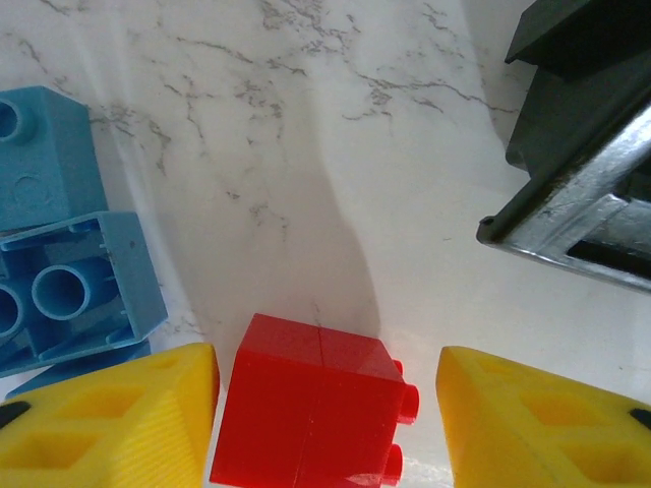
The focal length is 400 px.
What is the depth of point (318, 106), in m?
0.112
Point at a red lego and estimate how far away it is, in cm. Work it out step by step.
Location: (305, 406)
Edge pixels: (226, 396), (395, 431)
Size in the image = sqrt((395 - 226)^2 + (431 - 396)^2) = 173 px
Physical size: about 3.8 cm
Depth = focal length * physical size / size in the image = 400 * 3.8 / 173 = 8.8 cm
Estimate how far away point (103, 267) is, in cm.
10.1
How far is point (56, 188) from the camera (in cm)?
9.2
